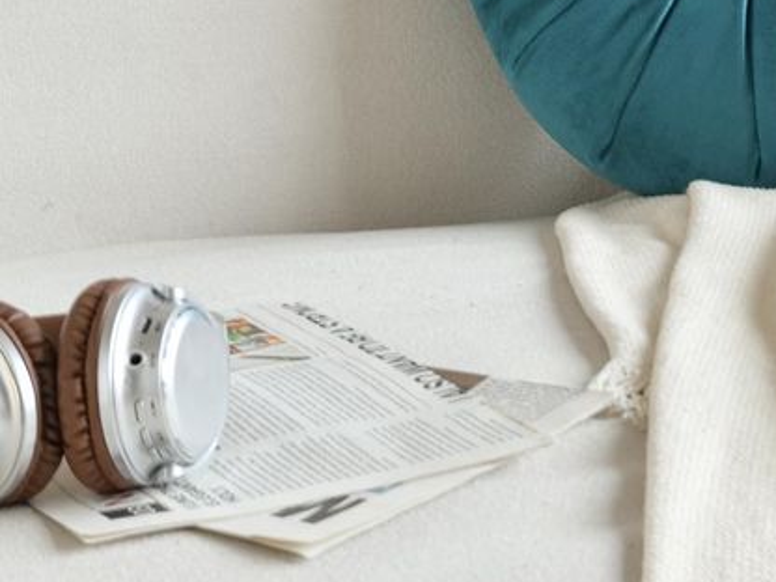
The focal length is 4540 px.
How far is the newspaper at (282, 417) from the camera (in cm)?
218.7
